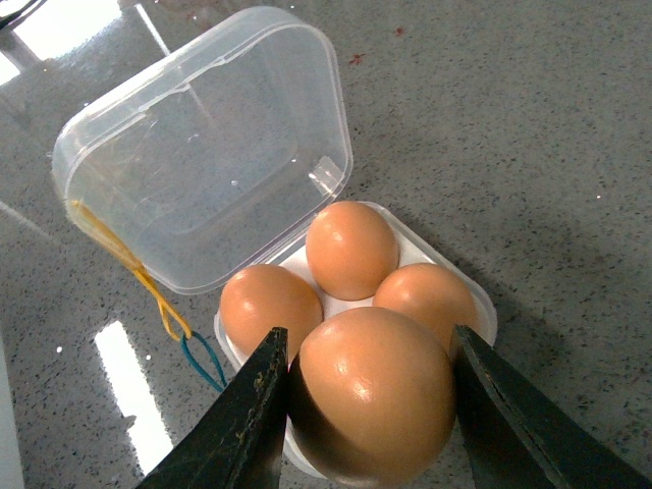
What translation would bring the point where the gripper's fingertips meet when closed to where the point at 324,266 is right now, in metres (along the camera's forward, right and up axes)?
(0.072, -0.009, 0.015)

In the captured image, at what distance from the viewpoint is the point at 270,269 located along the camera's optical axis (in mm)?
172

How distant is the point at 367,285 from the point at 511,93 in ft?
0.62

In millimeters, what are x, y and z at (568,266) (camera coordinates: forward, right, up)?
(195, 117, -8)

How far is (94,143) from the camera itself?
0.360ft

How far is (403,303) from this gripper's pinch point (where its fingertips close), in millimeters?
47

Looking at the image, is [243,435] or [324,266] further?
[324,266]

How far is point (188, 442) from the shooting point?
6.3cm

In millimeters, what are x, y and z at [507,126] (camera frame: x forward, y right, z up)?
(255, 114, 78)

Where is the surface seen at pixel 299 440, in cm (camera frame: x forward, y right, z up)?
(9.2, -0.6, -4.4)

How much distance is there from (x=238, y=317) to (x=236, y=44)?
0.10 meters

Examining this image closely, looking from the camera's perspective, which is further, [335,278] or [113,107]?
[335,278]

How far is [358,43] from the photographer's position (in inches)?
13.90

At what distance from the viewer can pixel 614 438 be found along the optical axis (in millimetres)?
154

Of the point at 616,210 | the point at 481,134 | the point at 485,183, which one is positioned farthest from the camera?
the point at 481,134

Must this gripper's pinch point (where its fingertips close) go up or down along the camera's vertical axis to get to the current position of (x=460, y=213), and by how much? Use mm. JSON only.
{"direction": "up", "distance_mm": 43}

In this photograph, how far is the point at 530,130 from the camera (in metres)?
0.25

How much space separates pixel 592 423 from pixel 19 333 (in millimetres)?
327

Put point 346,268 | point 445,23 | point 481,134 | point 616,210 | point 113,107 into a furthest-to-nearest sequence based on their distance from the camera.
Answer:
point 445,23 > point 481,134 > point 616,210 > point 346,268 > point 113,107

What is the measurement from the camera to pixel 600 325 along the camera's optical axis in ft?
0.58

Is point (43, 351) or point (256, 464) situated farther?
point (43, 351)

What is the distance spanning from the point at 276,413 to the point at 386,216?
126 mm

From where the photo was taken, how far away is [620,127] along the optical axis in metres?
0.23

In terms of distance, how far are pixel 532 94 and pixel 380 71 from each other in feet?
0.38

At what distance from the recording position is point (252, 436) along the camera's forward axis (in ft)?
0.22

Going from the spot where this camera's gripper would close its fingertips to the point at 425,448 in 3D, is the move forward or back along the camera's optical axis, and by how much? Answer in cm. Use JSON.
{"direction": "back", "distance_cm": 1.7}

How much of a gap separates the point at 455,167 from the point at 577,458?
208 mm
